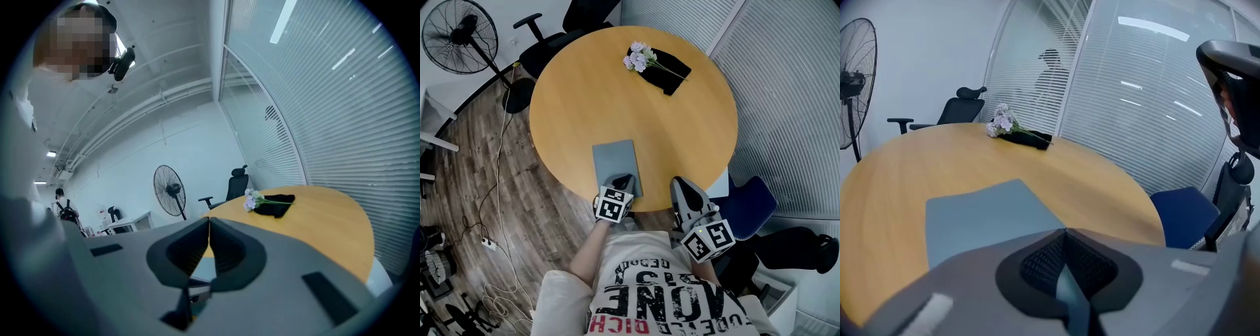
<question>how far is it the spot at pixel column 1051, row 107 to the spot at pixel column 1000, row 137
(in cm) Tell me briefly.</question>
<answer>Close to 51.7 cm.</answer>
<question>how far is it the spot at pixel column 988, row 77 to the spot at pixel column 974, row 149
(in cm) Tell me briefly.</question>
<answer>Close to 135.4 cm.</answer>
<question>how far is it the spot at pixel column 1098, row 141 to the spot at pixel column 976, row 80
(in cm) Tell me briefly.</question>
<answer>Close to 148.9 cm.</answer>
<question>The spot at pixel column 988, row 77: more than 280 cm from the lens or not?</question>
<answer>No</answer>
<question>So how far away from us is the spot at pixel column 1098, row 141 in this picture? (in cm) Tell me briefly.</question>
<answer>Somewhere near 74.3 cm.</answer>
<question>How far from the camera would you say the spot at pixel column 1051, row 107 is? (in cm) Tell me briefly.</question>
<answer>The camera is 85.1 cm from the spot at pixel column 1051, row 107.</answer>
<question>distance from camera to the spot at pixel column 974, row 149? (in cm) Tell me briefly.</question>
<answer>34.9 cm.</answer>
